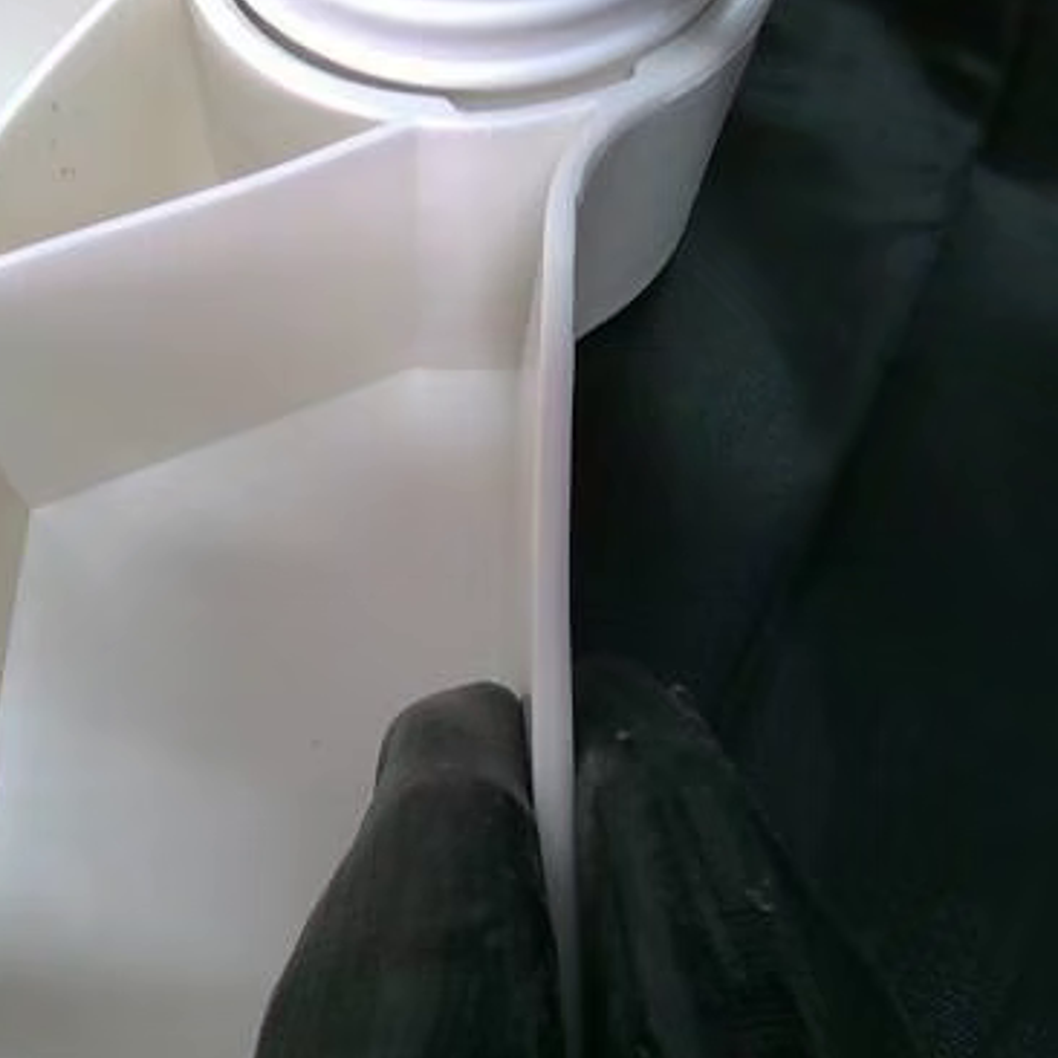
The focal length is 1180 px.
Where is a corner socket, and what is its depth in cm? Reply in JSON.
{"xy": [481, 24], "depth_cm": 12.0}
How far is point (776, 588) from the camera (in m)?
0.135
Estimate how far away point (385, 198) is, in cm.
12.4
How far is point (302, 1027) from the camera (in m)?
0.063
